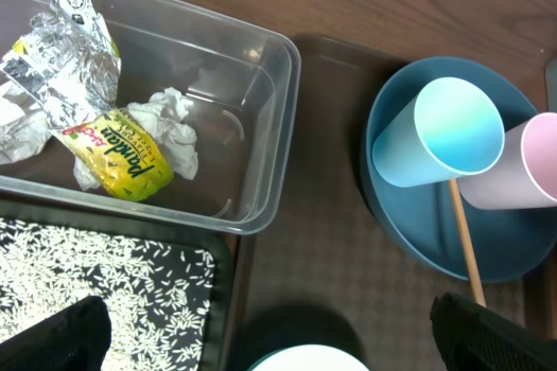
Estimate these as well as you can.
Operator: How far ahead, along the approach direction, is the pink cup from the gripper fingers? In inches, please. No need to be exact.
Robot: In the pointing direction, the distance still to close between the jaws and the pink cup is 8 inches.
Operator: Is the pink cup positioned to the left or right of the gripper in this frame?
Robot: Relative to my fingers, the pink cup is on my right.
